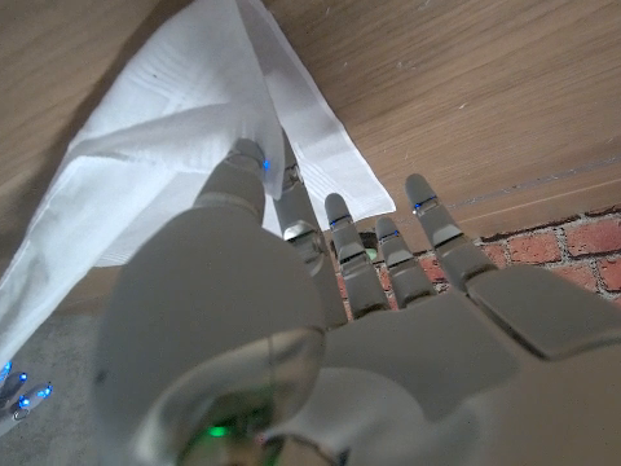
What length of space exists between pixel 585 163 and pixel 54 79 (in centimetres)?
50.4

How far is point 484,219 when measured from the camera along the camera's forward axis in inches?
19.25

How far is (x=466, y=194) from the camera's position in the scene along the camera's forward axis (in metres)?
0.377

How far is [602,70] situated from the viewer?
0.640 ft

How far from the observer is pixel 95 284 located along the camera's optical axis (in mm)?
563

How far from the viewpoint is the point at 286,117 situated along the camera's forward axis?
0.203m

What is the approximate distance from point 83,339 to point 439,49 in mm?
1052

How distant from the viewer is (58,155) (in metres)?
0.216

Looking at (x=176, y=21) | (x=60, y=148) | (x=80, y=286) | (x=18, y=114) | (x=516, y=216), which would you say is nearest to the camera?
(x=176, y=21)

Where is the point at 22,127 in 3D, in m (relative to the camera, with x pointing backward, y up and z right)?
(-0.193, 0.060, -0.177)

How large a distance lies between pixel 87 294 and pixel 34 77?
0.591 metres

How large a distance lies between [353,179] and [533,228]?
1.707ft

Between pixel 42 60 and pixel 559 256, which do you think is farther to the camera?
pixel 559 256

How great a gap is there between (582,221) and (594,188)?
179mm

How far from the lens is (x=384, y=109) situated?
0.209 metres

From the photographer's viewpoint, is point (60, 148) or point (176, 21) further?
point (60, 148)

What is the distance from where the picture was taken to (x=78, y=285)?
55.7 cm

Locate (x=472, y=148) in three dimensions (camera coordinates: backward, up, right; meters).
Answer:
(-0.270, 0.075, 0.158)

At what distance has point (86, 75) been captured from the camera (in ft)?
0.536

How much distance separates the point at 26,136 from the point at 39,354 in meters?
0.818

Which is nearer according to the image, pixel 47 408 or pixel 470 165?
pixel 470 165

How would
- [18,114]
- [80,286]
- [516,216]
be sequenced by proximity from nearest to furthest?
[18,114] < [516,216] < [80,286]

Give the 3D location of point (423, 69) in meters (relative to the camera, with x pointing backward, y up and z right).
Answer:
(-0.179, 0.095, 0.072)
